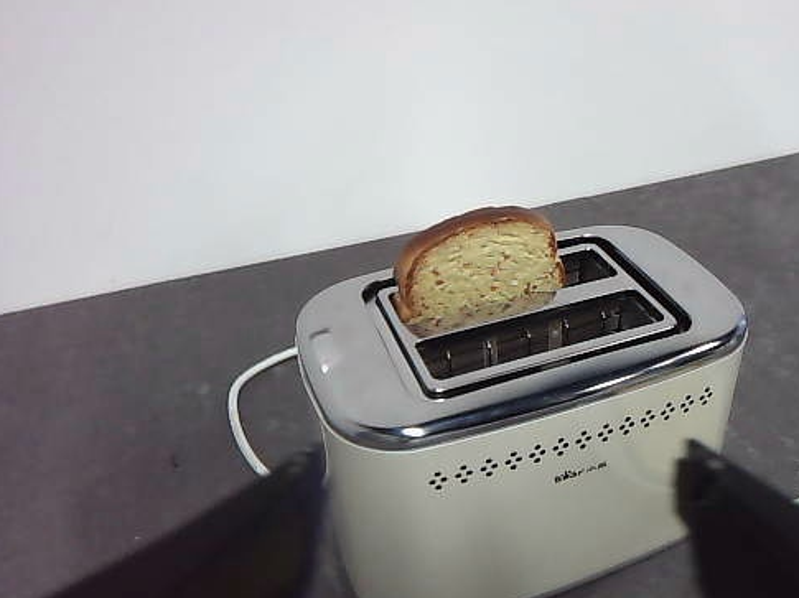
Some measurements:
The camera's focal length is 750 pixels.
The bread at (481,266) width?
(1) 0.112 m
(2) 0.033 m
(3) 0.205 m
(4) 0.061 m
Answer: 4
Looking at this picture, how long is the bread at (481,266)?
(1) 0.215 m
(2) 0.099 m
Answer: 2
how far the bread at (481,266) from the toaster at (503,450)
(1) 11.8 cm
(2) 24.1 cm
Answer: 1
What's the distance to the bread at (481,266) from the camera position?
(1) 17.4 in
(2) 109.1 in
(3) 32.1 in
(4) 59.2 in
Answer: 1
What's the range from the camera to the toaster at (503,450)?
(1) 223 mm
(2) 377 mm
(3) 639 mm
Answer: 2
